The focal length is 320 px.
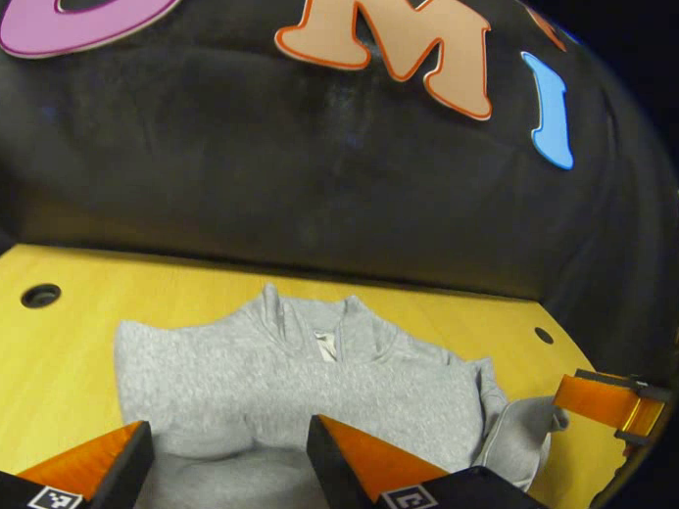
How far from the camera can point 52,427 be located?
114 mm

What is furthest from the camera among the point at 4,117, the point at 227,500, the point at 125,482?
the point at 4,117

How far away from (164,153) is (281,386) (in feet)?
0.972

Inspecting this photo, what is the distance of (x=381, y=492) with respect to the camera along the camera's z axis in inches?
2.96

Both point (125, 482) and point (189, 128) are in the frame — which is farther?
point (189, 128)

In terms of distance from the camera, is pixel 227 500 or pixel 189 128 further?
pixel 189 128

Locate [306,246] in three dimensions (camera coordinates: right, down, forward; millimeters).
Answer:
(-42, -12, 398)

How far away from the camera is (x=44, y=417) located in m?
0.117

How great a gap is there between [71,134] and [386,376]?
0.446 meters

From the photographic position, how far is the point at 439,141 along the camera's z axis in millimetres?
373

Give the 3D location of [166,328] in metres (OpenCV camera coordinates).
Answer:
(-0.164, 0.080, 0.258)

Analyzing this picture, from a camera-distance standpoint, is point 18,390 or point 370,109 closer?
point 18,390

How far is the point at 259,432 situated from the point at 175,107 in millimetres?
353

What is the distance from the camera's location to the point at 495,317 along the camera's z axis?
1.603ft

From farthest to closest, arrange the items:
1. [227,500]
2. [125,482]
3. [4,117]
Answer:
[4,117] > [227,500] > [125,482]

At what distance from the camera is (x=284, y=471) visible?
0.487ft

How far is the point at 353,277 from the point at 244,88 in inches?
12.24

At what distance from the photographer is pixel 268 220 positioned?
36.8 centimetres

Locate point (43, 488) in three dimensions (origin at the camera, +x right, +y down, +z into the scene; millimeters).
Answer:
(-77, 78, 33)

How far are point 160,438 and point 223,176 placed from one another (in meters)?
0.300

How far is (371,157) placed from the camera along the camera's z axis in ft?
1.185

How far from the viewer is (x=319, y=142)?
337 mm

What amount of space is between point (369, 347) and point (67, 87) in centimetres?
46.3
